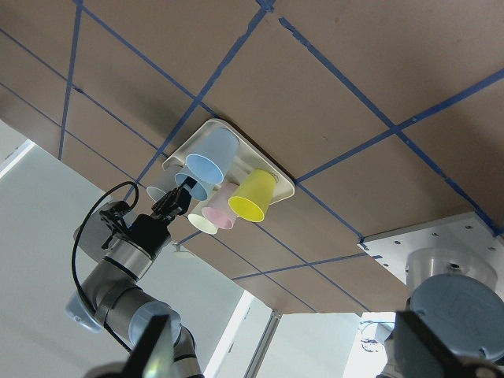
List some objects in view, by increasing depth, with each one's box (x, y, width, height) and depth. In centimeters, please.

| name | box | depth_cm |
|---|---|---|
| light blue cup | [186, 128, 53, 56] | 62.6 |
| white tray | [163, 119, 132, 85] | 71.0 |
| yellow cup | [228, 169, 48, 53] | 72.4 |
| pink cup | [202, 183, 36, 46] | 76.3 |

